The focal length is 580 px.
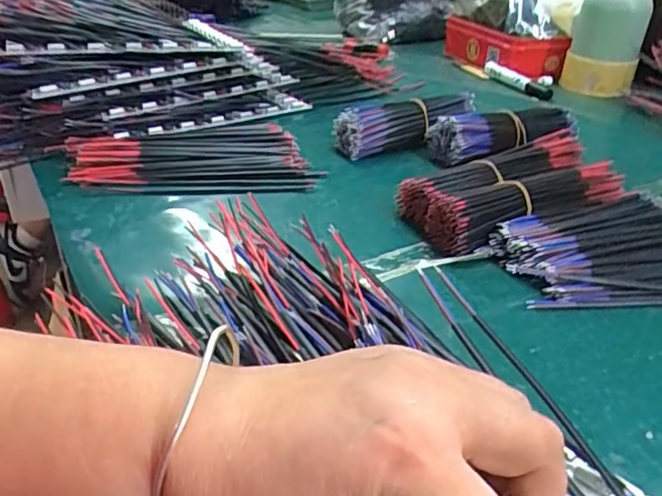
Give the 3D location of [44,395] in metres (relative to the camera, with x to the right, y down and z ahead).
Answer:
(-0.100, 0.052, 0.203)

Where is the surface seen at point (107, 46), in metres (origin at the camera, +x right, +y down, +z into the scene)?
(-0.222, -0.201, 0.577)

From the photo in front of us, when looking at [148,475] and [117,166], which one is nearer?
[148,475]

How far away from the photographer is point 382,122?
1.911 ft

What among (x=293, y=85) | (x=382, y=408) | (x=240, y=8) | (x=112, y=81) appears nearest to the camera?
(x=382, y=408)

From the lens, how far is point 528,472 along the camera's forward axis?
193 mm

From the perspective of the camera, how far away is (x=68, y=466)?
193 millimetres

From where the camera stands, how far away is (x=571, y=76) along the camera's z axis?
0.816 meters

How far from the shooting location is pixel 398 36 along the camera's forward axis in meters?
1.081

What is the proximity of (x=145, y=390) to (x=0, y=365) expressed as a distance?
0.059 metres

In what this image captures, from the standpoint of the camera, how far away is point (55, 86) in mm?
544

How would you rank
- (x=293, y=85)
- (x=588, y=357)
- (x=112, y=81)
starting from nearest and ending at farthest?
(x=588, y=357), (x=112, y=81), (x=293, y=85)

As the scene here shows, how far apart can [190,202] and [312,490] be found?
35.9cm

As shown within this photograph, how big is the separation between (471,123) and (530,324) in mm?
262

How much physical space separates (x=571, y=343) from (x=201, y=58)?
47.1 centimetres

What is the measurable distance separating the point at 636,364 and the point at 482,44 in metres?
0.684

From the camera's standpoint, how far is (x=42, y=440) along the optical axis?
0.196m

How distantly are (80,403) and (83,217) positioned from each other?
0.285m

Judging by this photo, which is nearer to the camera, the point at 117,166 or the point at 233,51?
the point at 117,166

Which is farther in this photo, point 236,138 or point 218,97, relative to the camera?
point 218,97

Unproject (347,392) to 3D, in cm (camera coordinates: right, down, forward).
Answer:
(0.5, 4.7, 18.8)

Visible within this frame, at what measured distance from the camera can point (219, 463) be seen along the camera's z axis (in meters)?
0.183

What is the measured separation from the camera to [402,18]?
1.068 m
